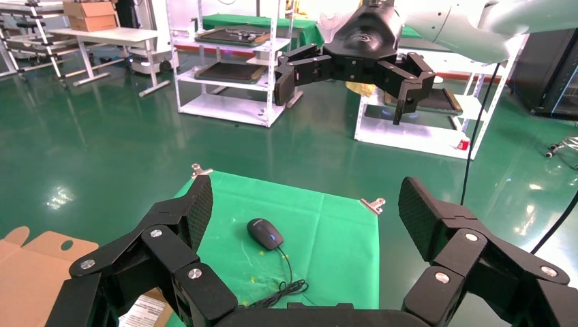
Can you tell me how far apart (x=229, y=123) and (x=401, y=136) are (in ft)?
4.814

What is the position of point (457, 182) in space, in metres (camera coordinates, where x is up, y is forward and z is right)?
(-0.104, 2.014, 1.147)

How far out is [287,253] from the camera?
714mm

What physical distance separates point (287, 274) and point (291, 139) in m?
1.800

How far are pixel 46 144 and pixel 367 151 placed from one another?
2.405 m

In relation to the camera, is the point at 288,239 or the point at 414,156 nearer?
the point at 288,239

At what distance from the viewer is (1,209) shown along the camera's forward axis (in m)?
1.610

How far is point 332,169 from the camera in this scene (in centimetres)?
207.6

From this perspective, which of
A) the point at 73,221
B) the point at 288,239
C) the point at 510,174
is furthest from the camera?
the point at 510,174

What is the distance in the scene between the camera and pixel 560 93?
2788 millimetres

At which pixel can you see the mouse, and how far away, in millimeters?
[265,234], 723 millimeters

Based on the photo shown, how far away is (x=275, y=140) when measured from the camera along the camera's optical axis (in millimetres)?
2391

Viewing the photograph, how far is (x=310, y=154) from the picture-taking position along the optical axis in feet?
7.304

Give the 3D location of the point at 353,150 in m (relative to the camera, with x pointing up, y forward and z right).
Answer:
(0.125, 2.308, 0.494)

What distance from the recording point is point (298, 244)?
2.420ft

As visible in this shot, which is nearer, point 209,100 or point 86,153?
point 86,153

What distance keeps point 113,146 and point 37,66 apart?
2.321 m

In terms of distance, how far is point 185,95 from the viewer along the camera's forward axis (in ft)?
10.112
